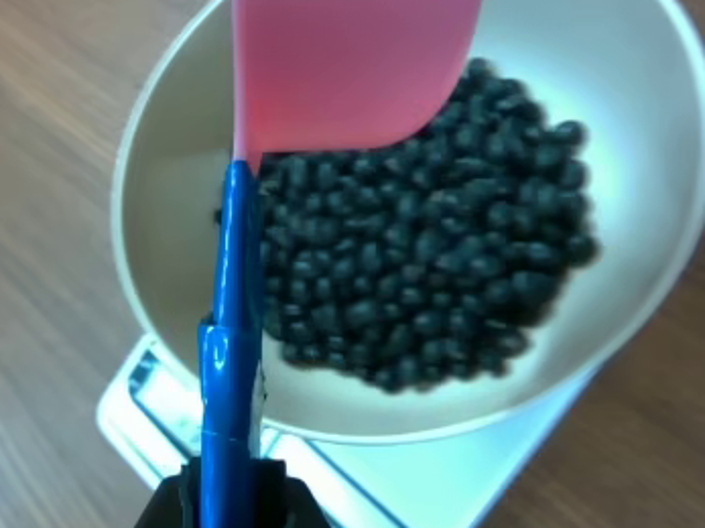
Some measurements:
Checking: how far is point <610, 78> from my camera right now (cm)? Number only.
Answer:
21.3
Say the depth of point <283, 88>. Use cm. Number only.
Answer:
9.9
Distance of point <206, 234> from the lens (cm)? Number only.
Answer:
24.7
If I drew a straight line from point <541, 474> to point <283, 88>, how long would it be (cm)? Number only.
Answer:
19.5
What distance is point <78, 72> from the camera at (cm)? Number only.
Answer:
38.4
